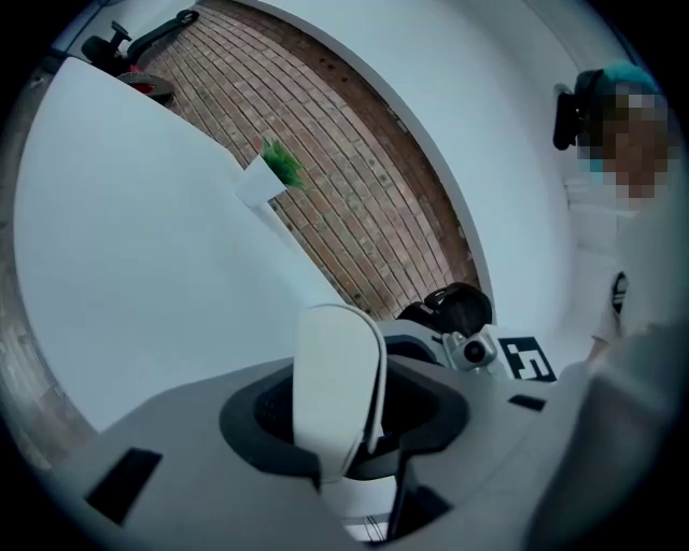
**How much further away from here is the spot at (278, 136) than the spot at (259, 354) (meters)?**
The camera's distance to the spot at (278, 136) is greater than its distance to the spot at (259, 354) by 0.436 metres.

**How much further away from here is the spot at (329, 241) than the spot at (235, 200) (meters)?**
The camera's distance to the spot at (329, 241) is greater than its distance to the spot at (235, 200) by 0.437 metres.

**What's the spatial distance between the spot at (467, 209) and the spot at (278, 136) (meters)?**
The actual distance between the spot at (467, 209) and the spot at (278, 136) is close to 0.920 metres.

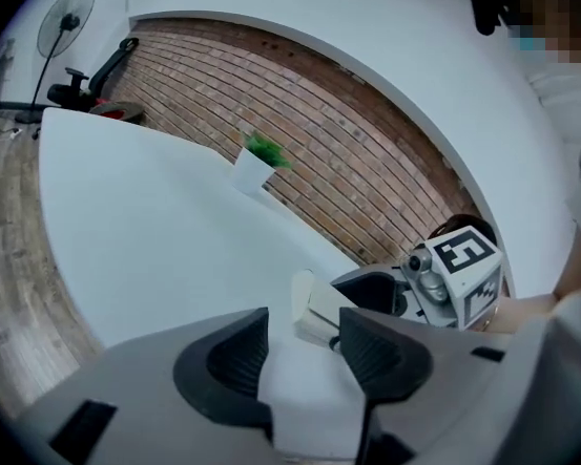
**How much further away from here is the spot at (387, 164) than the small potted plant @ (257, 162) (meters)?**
The camera's distance to the spot at (387, 164) is greater than its distance to the small potted plant @ (257, 162) by 0.270 metres.

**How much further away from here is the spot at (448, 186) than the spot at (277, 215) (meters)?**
The camera's distance to the spot at (448, 186) is greater than its distance to the spot at (277, 215) by 0.140 metres.

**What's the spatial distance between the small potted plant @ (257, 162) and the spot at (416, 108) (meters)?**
The actual distance between the small potted plant @ (257, 162) and the spot at (416, 108) is close to 0.707 metres.

